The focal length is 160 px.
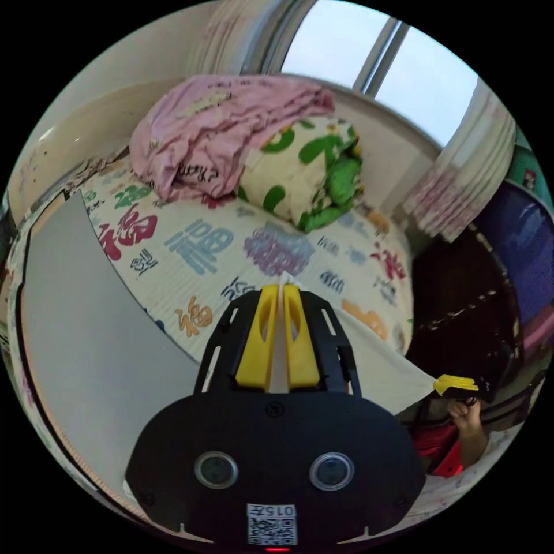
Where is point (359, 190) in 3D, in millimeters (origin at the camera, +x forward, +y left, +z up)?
(919, -557, 625)

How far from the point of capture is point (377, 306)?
514 millimetres

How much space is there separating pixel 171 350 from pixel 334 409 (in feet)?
1.168

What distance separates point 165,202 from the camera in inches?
19.63

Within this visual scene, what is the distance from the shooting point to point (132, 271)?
0.339 metres

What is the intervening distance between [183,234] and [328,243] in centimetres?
52.8

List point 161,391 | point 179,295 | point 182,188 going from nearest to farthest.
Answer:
point 161,391 < point 179,295 < point 182,188

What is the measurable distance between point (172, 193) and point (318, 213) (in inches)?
24.23

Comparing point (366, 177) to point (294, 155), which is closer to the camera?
point (294, 155)

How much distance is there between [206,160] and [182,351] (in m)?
0.637

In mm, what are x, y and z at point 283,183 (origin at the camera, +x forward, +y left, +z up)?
(500, -19, 341)

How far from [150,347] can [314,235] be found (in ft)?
2.089

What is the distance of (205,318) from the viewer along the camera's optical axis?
346 mm

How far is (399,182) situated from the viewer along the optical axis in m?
0.832

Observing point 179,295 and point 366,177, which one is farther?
point 366,177

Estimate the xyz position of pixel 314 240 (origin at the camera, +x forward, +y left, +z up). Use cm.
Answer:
(59.8, -13.8, 16.1)

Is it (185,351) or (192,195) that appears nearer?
(185,351)

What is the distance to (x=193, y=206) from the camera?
524mm

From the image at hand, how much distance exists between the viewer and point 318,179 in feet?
1.649

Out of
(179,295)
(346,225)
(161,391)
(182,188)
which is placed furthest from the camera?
(346,225)

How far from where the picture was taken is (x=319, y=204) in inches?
25.44

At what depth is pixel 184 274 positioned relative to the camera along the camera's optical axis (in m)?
0.385

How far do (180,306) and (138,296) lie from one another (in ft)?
0.404
